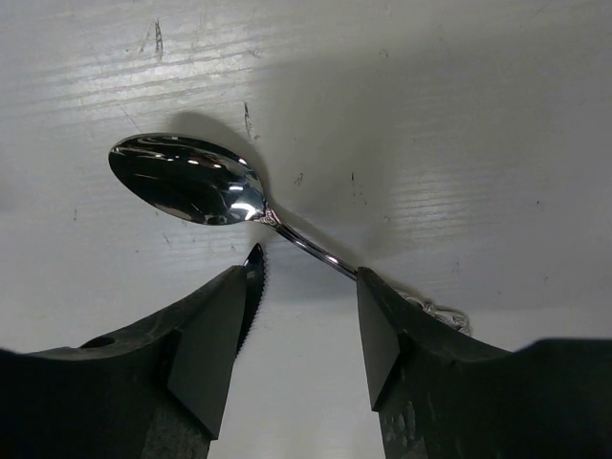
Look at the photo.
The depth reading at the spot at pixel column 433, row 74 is 11.8 centimeters.
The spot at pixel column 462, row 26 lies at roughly 11.1 centimeters from the camera.
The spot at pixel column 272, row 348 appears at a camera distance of 18.8 centimeters.
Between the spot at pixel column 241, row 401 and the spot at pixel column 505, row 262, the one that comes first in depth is the spot at pixel column 505, row 262.
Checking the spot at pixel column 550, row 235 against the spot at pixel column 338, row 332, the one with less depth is the spot at pixel column 550, row 235.
